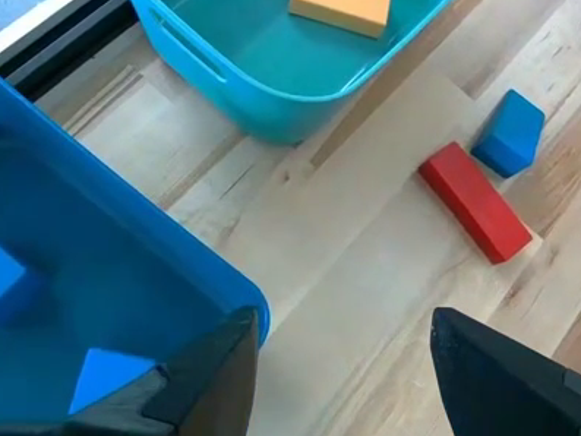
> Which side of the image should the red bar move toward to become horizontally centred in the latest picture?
left
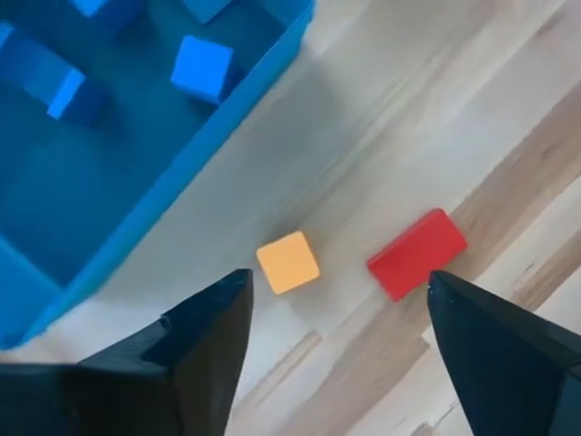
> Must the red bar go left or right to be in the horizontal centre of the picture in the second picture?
left
